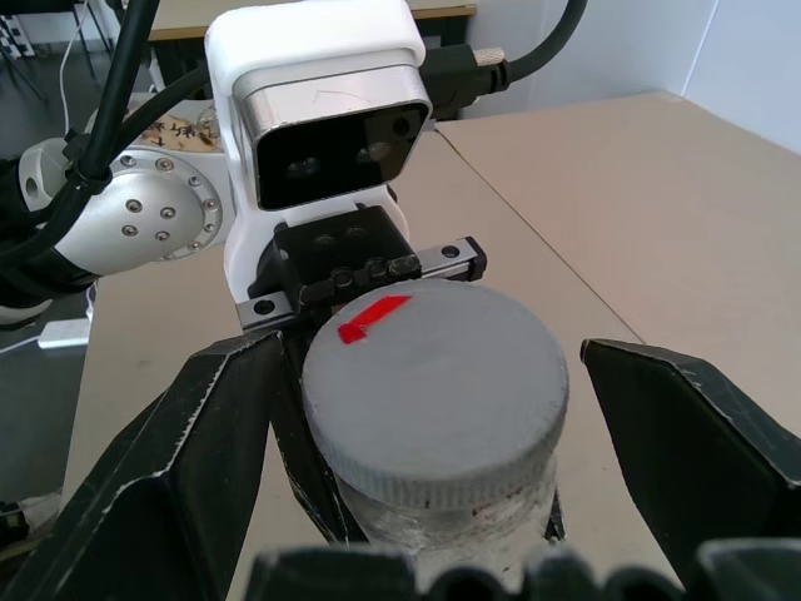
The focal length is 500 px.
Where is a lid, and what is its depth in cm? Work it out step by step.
Position in the image: (431, 388)
Edge pixels: (304, 394), (567, 394)
Apparent size = 567 − 304 = 263 px
True size ≈ 4.6 cm
Depth = focal length × true size ÷ apparent size = 500 × 4.6 ÷ 263 = 8.7 cm
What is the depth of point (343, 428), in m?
0.080
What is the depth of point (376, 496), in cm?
7.7
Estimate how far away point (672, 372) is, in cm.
7.4
